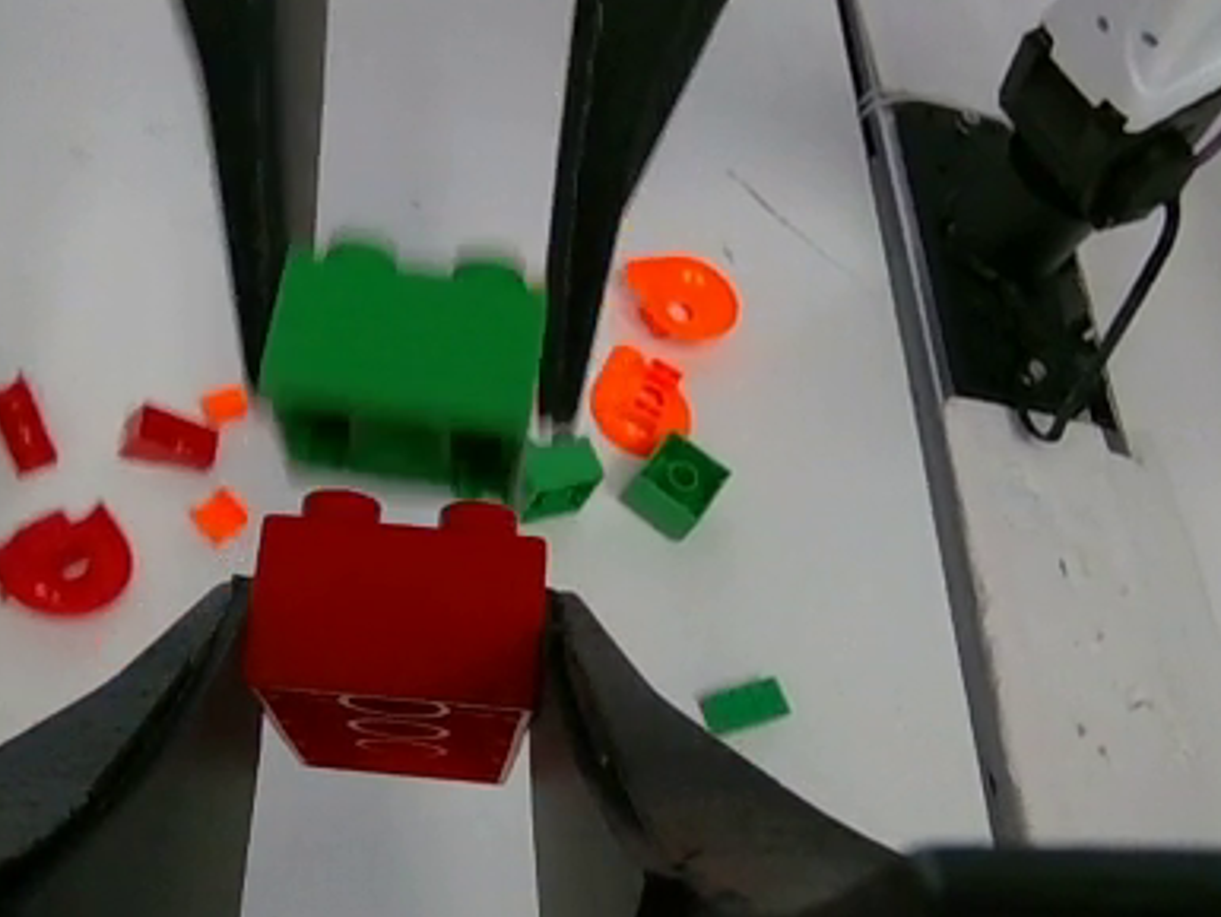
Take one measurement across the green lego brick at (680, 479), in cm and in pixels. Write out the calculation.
True size: about 3.8 cm
Edge pixels: (648, 522), (702, 452)
Size in pixels = sqrt((702 - 648)^2 + (522 - 452)^2) = 88 px
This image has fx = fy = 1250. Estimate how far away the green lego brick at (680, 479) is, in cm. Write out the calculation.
Depth = focal length * true size / size in pixels = 1250 * 3.8 / 88 = 54.0 cm
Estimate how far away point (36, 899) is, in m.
0.07
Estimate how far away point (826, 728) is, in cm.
49.4
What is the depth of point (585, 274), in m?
0.15
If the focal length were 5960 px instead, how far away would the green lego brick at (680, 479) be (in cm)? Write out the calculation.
Depth = focal length * true size / size in pixels = 5960 * 3.8 / 88 = 257.4 cm
